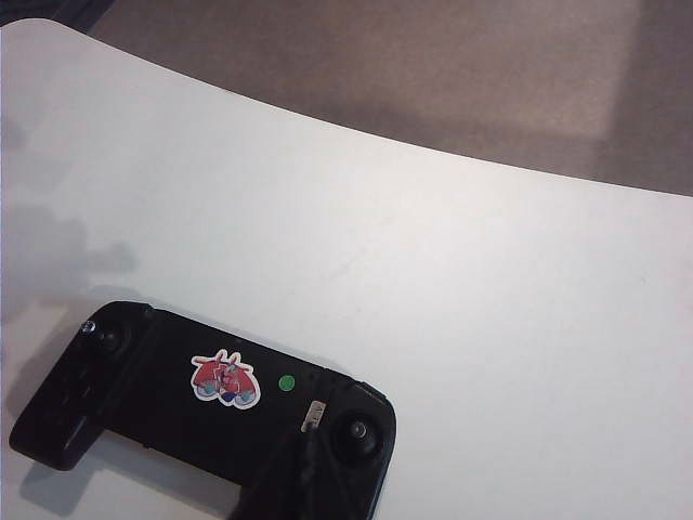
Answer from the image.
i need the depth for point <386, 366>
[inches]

13.2 inches

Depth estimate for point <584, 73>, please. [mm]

1276 millimetres

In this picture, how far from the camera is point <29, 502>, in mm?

304 millimetres

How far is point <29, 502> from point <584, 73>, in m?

1.405 metres

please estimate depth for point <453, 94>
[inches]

50.0 inches

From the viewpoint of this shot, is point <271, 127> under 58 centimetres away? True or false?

true

